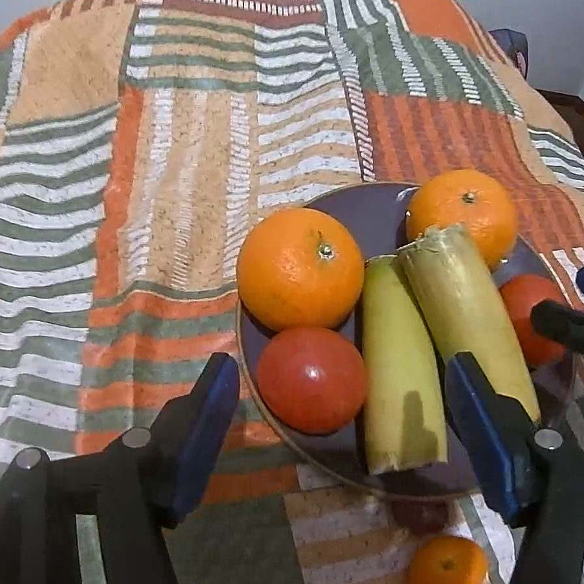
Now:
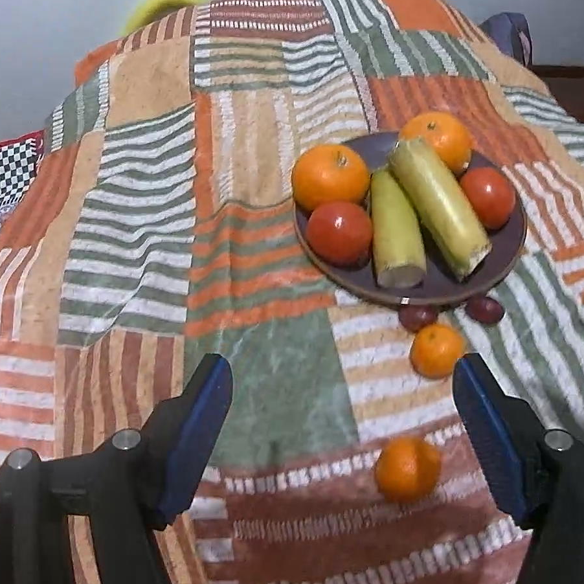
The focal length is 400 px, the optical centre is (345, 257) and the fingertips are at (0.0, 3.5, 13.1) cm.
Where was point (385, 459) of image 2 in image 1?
out of view
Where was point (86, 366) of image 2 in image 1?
out of view
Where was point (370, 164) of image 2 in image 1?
[365, 250]
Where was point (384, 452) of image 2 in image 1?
out of view
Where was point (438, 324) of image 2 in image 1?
[454, 534]
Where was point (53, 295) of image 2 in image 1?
out of view
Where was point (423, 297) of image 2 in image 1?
[434, 491]
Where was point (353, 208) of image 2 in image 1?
[337, 343]
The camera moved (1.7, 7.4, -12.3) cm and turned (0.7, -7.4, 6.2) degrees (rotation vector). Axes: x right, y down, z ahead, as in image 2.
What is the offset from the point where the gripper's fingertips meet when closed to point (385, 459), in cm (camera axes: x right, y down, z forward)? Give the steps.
In image 1: out of view, so can't triangulate
Estimated depth ≈ 18.7 cm
Right of the camera ≈ 2.1 cm
Down from the camera ≈ 10.5 cm
Offset = (right, down, depth) - fingertips = (2.1, 10.5, 18.7) - (0.0, 3.5, 13.1) = (2.1, 7.0, 5.6) cm
Between the fingers? no
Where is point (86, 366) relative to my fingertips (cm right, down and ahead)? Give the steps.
In image 1: out of view, so can't triangulate
Estimated depth ≈ 23.7 cm
Right of the camera ≈ -18.7 cm
Down from the camera ≈ 7.9 cm
Offset = (right, down, depth) - fingertips = (-18.7, 7.9, 23.7) - (0.0, 3.5, 13.1) = (-18.7, 4.4, 10.6) cm
Between the fingers? no
